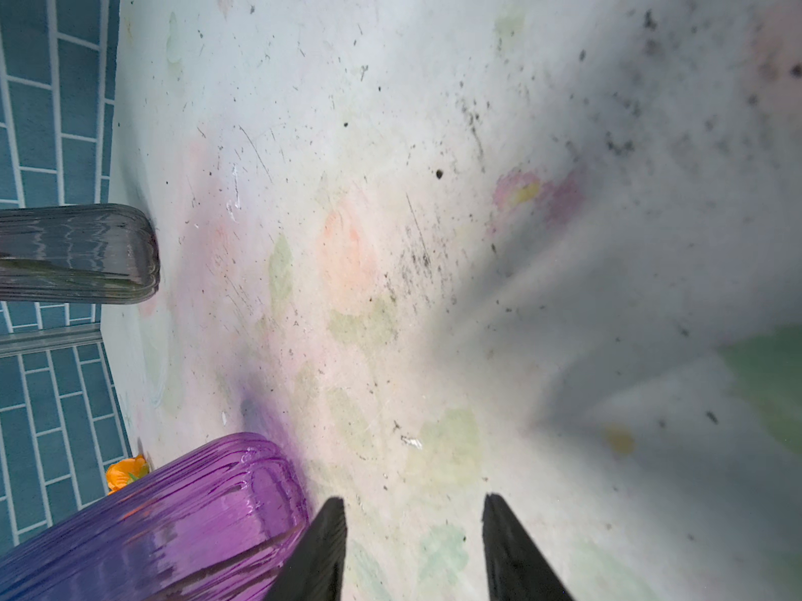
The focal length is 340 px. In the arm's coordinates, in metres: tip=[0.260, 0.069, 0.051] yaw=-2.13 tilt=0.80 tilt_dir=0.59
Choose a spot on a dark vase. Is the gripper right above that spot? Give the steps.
Dark vase: pixel (54, 254)
Where the gripper would land: (486, 447)
Offset right in the picture ≈ -0.432 m
Offset up in the picture ≈ 0.062 m
Picture right, in the arm's axes = (cos(yaw), sin(yaw)) = (cos(-2.13), sin(-2.13)) = (-0.531, -0.848)
Picture up, in the arm's axes = (-sin(yaw), cos(yaw)) = (0.848, -0.531)
Move = offset right × picture right + offset up × picture up = -0.432 × (-0.531, -0.848) + 0.062 × (0.848, -0.531) = (0.282, 0.333) m
Target = tip + move = (0.260, 0.069) + (0.282, 0.333) = (0.542, 0.402) m
Distance to move = √(0.282² + 0.333²) = 0.436 m
Lined up (within 0.02 m)? 0.436 ≥ 0.02, so no
